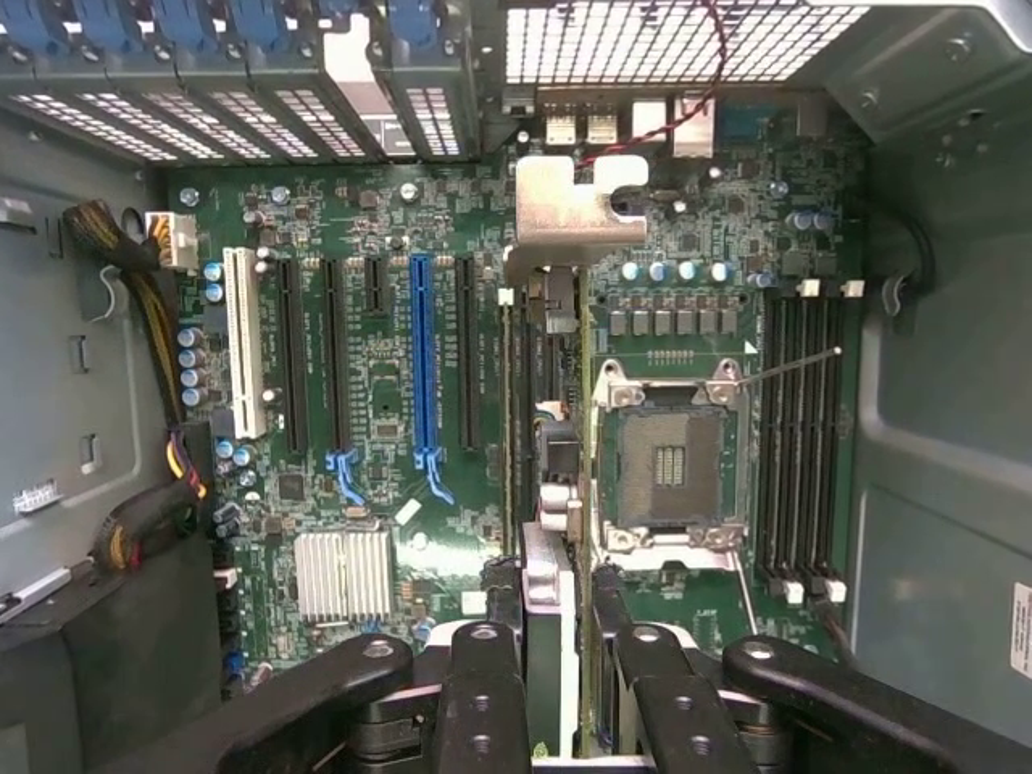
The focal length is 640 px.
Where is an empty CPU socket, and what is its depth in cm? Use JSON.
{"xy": [669, 465], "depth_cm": 30.5}
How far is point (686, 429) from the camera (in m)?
0.303
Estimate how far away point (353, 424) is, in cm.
30.1
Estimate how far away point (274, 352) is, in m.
0.296
